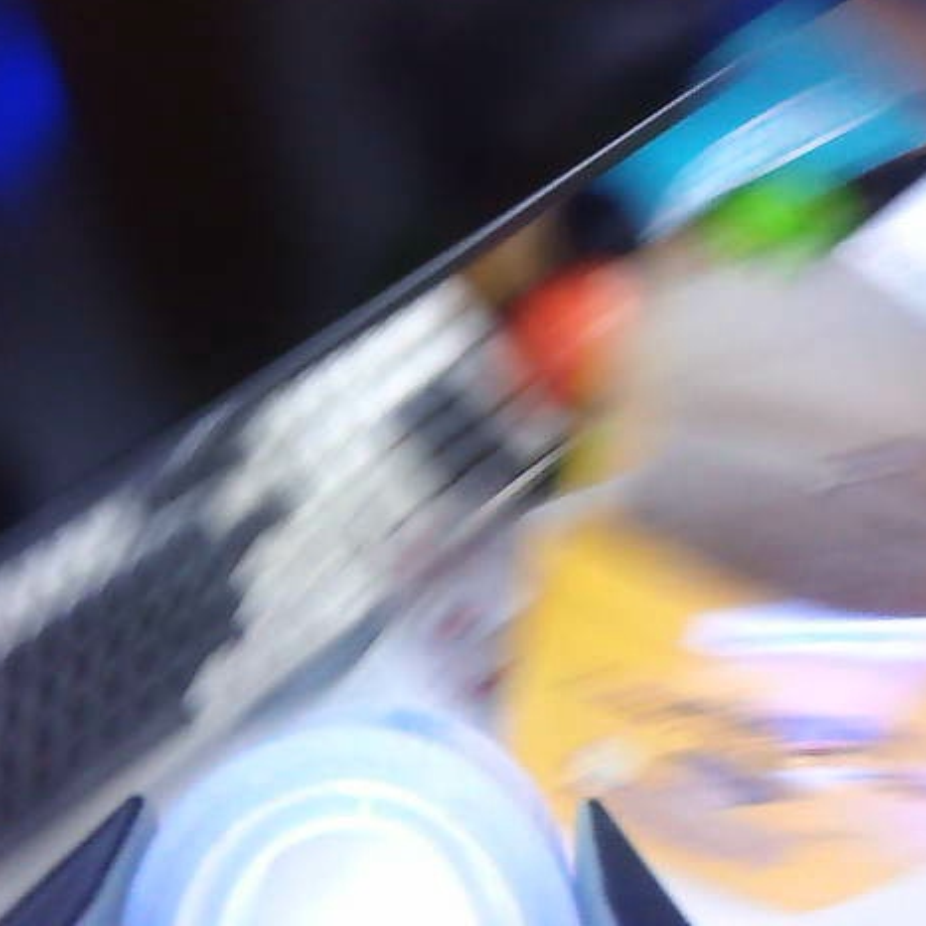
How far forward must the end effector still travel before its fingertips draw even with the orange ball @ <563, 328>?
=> 0.389 metres
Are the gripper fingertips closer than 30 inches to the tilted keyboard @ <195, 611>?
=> Yes
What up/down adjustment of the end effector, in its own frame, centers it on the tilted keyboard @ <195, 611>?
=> Down: 0.221 metres
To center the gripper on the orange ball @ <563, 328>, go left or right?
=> Right
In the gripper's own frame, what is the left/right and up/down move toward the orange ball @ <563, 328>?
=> Right: 0.066 metres and down: 0.096 metres
